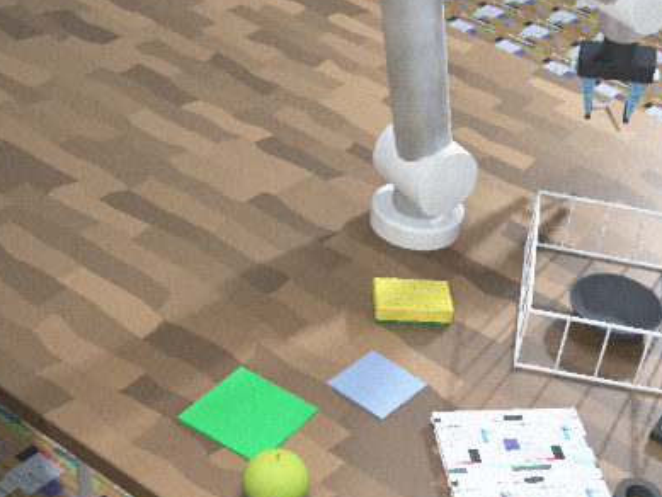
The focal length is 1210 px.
<question>What distance is the bowl @ (616, 305) from the camera at?
[1] 6.3 meters
[2] 12.6 meters
[3] 3.1 meters
[4] 1.5 meters</question>
<answer>[4] 1.5 meters</answer>
<question>Need the closer of pixel (397, 377) and pixel (233, 62) to the camera.
[1] pixel (397, 377)
[2] pixel (233, 62)</question>
<answer>[1] pixel (397, 377)</answer>
<question>What is the direct line distance between the bowl @ (616, 305) and the sponge @ (410, 302)?
[1] 0.6 meters
[2] 2.3 meters
[3] 0.3 meters
[4] 1.1 meters</question>
<answer>[3] 0.3 meters</answer>
<question>Pixel (431, 257) is how far from pixel (233, 62)?
[1] 0.4 meters
[2] 0.6 meters
[3] 0.3 meters</question>
<answer>[2] 0.6 meters</answer>
<question>What's the z-distance of the sponge @ (410, 302) from the camera?
[1] 1.5 meters
[2] 1.0 meters
[3] 2.2 meters
[4] 3.4 meters</question>
<answer>[1] 1.5 meters</answer>
